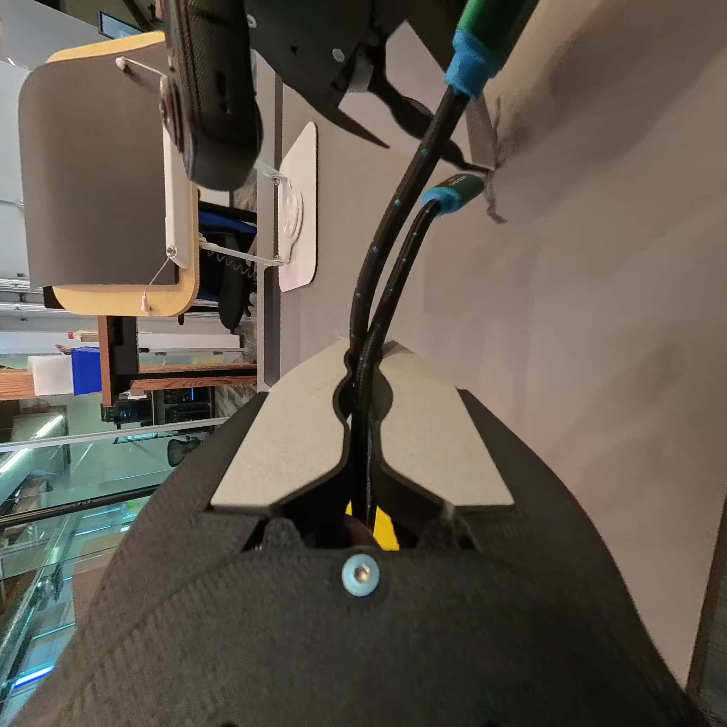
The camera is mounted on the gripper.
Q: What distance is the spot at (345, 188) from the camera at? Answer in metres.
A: Looks like 0.366 m.
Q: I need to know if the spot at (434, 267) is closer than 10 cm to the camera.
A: no
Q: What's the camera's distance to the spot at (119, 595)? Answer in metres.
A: Its depth is about 0.050 m.
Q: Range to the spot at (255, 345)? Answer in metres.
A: The camera is 3.572 m from the spot at (255, 345).
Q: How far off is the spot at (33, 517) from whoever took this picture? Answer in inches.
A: About 53.1 in.
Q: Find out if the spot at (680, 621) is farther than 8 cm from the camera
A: yes
